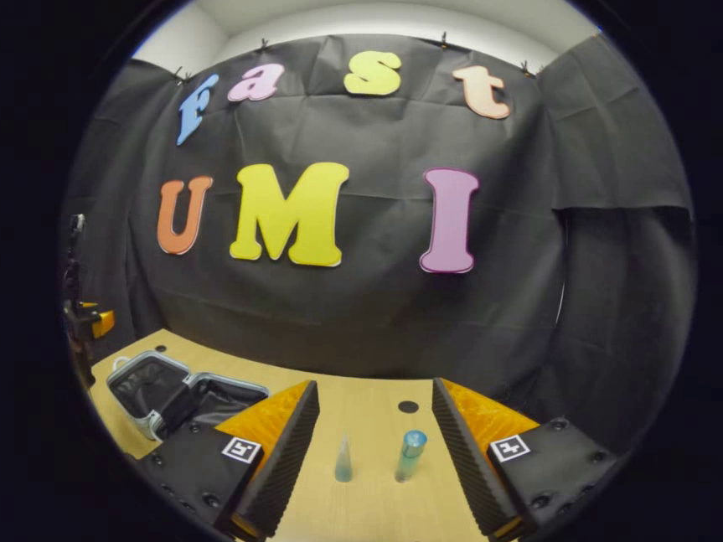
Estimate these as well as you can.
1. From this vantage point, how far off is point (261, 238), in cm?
Around 78.8 centimetres
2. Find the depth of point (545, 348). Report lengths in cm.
Around 77.8 centimetres
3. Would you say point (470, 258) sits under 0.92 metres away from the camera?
Yes
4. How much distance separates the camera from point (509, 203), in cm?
Around 72.0 centimetres
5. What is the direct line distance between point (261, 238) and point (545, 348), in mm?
Around 1038 millimetres
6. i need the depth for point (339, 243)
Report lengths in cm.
Around 74.8 centimetres
